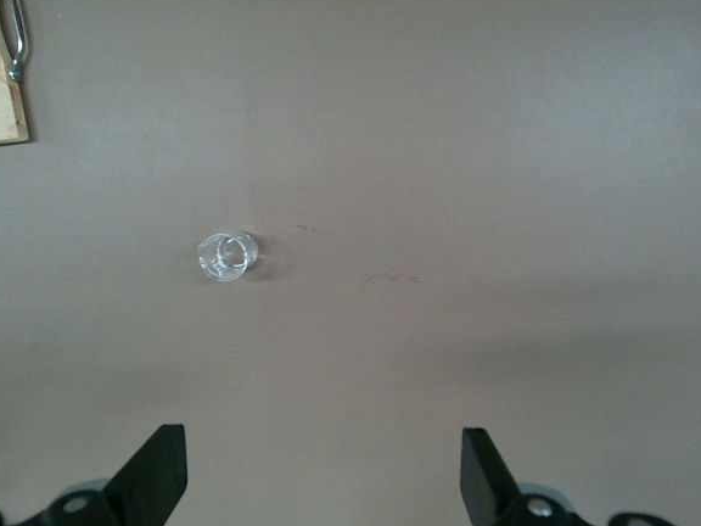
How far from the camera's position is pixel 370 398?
556 mm

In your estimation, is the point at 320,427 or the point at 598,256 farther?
the point at 320,427

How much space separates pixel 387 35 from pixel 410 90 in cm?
6.1

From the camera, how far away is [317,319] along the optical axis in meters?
0.543

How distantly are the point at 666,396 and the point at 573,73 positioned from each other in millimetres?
391

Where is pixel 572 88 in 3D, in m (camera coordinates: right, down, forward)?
(0.238, -0.188, 0.499)

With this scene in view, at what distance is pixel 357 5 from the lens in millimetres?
490

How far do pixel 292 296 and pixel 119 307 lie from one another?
0.658ft

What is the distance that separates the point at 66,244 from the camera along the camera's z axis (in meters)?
0.534

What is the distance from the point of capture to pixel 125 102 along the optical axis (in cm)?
50.9

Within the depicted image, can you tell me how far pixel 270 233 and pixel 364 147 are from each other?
139 millimetres

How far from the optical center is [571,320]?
53.8 cm

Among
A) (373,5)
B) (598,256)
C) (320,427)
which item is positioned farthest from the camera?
(320,427)

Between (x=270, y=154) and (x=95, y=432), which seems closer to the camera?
(x=270, y=154)

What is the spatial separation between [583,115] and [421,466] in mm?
446

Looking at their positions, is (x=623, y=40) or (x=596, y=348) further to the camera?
(x=596, y=348)

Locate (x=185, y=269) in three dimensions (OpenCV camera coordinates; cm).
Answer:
(-18.7, 0.8, 53.6)

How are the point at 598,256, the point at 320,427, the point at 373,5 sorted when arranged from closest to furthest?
1. the point at 373,5
2. the point at 598,256
3. the point at 320,427

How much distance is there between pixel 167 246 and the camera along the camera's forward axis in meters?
0.533

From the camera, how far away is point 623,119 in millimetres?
503

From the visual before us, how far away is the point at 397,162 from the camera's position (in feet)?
1.686

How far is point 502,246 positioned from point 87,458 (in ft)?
1.831

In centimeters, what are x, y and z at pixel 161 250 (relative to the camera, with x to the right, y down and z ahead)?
(-21.3, -1.4, 53.3)
